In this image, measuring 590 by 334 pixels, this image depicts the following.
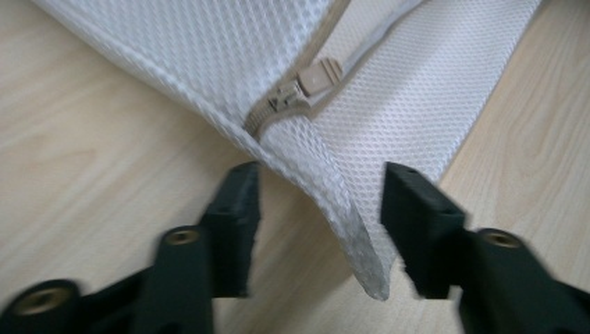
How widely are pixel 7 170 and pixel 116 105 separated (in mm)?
50

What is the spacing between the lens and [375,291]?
10.2 centimetres

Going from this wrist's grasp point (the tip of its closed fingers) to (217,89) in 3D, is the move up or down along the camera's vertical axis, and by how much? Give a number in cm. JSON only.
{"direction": "up", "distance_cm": 3.9}

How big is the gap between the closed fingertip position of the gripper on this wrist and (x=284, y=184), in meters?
0.03

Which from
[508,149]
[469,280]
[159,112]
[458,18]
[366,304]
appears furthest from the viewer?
[458,18]

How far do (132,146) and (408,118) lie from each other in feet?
0.46

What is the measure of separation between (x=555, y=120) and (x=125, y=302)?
23.5cm

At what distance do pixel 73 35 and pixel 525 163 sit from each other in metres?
0.25

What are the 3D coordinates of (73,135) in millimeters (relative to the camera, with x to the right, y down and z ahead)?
(-100, -14, 135)

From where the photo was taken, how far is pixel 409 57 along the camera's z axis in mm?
186

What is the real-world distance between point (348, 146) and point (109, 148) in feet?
0.37

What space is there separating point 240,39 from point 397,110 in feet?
0.30

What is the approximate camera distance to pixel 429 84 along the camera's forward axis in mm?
179

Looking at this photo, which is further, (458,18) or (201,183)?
(458,18)

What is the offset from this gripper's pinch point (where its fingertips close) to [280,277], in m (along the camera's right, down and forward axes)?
(-0.016, 0.037, 0.009)

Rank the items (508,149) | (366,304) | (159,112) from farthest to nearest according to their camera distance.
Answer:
1. (508,149)
2. (159,112)
3. (366,304)

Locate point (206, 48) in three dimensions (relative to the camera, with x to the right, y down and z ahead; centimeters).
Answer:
(-4.1, -5.6, 14.1)

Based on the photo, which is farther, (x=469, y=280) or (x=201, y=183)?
(x=201, y=183)

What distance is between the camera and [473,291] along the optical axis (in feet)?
0.20

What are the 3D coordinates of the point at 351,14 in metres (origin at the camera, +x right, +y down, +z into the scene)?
(0.036, -0.099, 0.195)

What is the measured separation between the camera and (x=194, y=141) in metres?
0.14

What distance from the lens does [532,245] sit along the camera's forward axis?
5.70 inches

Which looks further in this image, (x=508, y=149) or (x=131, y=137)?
(x=508, y=149)

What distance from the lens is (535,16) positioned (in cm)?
22.5

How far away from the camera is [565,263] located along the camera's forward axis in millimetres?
143

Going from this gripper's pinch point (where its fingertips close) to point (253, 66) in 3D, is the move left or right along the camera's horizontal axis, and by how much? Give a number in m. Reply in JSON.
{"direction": "left", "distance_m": 0.027}

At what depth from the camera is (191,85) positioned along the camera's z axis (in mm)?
123
